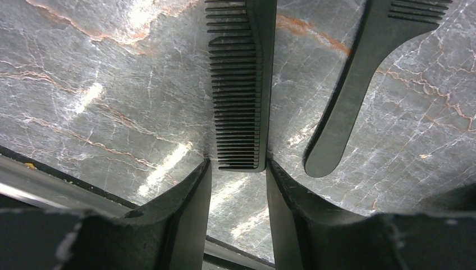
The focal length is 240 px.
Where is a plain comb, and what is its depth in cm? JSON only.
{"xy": [242, 25], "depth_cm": 9.9}
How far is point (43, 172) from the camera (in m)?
0.16
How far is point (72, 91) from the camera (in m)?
0.12
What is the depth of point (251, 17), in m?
0.10
